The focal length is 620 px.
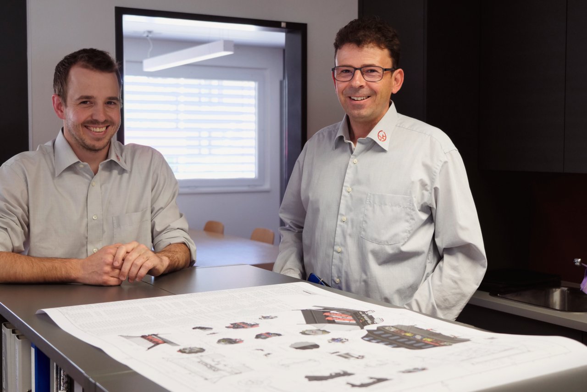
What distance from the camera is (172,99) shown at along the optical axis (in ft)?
24.6

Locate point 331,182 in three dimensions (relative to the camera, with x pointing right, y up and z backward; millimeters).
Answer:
(126, 44, -2059)

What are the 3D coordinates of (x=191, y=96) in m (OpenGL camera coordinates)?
(-1.26, 1.23, -7.62)

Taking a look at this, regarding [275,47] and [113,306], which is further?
[275,47]

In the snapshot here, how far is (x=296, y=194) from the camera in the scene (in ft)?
7.30

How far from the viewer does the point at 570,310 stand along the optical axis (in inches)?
112

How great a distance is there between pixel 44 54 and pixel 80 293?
5.78 feet

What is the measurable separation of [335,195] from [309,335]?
1.03 meters

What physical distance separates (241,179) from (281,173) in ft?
1.81

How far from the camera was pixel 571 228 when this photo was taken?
3.16 m

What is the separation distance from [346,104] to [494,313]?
4.25 ft

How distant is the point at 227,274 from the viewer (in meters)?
1.78

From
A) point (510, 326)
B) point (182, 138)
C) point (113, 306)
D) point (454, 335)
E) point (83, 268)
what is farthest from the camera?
point (182, 138)

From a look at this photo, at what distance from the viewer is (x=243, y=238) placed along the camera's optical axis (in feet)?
15.5

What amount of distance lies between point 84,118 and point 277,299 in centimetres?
108

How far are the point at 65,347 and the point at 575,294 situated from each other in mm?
2522

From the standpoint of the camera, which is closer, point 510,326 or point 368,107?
point 368,107

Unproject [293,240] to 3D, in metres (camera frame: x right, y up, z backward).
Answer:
(0.00, -0.16, -2.21)

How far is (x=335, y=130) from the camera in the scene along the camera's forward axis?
7.12 feet

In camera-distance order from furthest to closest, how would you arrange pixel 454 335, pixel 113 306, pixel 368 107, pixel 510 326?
pixel 510 326
pixel 368 107
pixel 113 306
pixel 454 335

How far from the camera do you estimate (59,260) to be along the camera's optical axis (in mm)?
1688

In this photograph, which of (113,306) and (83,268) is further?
(83,268)

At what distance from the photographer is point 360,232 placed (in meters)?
1.95
